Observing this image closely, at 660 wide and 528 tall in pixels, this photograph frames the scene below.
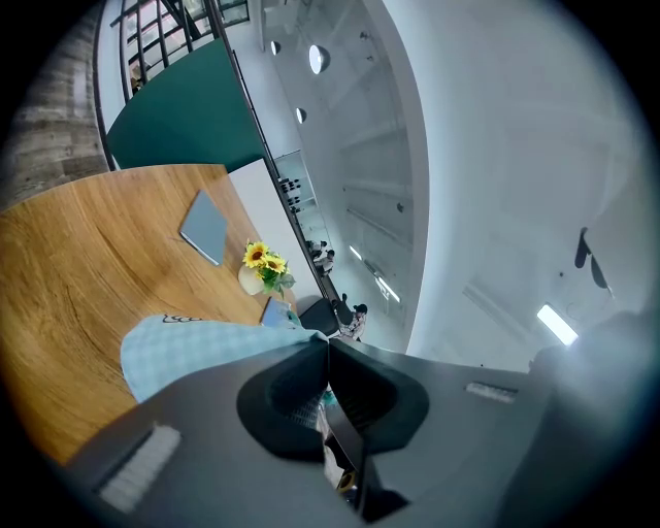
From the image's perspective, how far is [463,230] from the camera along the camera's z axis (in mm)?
1513

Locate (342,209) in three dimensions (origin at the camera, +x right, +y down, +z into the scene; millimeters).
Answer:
(492, -1966, 5626)

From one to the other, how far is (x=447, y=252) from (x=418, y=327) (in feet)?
5.173

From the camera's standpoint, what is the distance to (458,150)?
0.968 m

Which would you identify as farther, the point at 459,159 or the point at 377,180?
the point at 377,180

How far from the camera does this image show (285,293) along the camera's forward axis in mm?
970

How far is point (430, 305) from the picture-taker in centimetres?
218.3

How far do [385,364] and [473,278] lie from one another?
2949 millimetres

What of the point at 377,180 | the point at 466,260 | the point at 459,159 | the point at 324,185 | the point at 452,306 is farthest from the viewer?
the point at 324,185

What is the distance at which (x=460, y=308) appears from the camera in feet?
7.809

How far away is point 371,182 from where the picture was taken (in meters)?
3.636

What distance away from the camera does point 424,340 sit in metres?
3.038

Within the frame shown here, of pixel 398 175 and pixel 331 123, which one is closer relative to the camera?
pixel 398 175

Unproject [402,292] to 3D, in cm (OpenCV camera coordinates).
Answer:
(203.6, 84.2, 406.3)

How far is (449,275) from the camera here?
6.257 feet

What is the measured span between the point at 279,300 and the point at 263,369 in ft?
2.592

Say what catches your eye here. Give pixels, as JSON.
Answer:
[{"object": "fabric", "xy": [191, 345]}]

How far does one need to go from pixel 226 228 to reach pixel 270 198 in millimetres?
377
